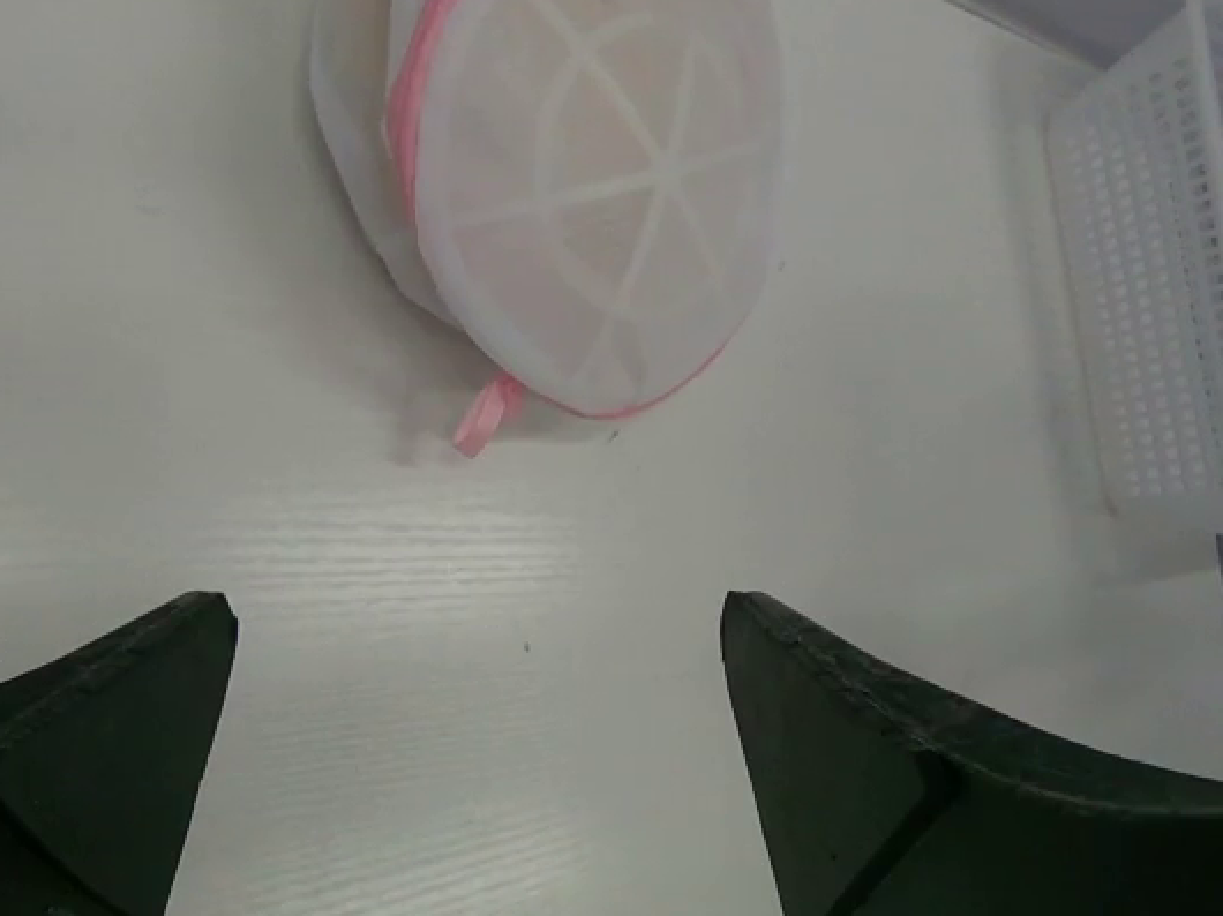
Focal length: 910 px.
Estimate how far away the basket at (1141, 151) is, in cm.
54.1
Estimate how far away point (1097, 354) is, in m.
0.58
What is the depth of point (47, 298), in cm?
26.6
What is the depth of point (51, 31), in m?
0.28
